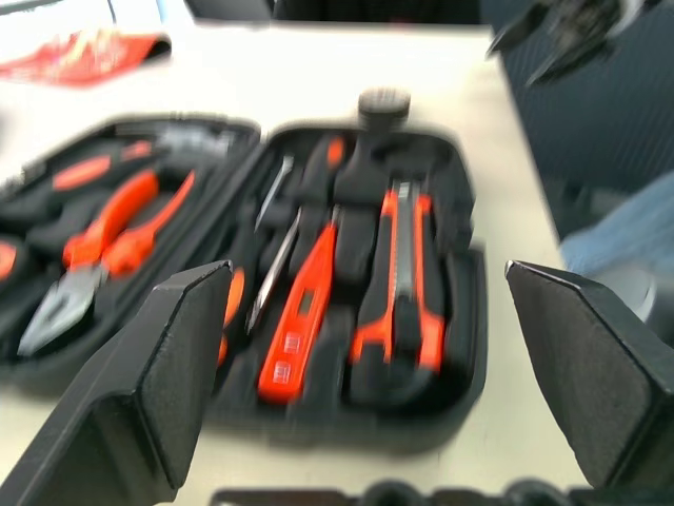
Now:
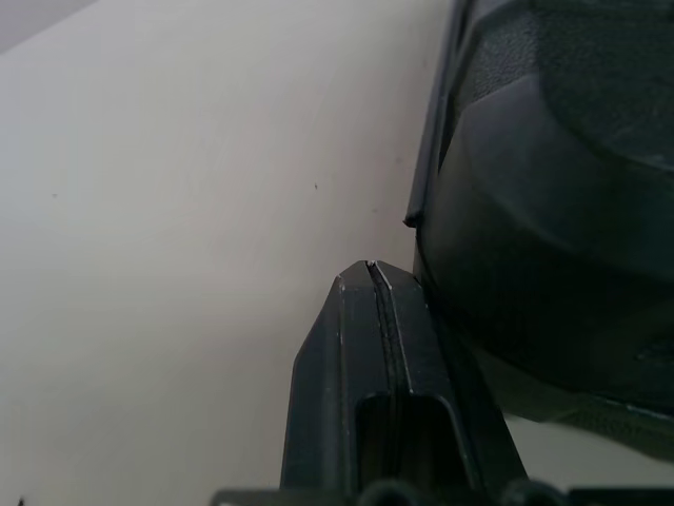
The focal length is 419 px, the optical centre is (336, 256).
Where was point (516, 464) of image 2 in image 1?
on the gripper
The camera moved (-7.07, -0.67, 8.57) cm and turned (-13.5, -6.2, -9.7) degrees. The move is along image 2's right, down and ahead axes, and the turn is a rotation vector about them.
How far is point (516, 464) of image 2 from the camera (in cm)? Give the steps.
In image 1: it moves with the camera, so can't triangulate
Depth by eye ≈ 5.5 cm
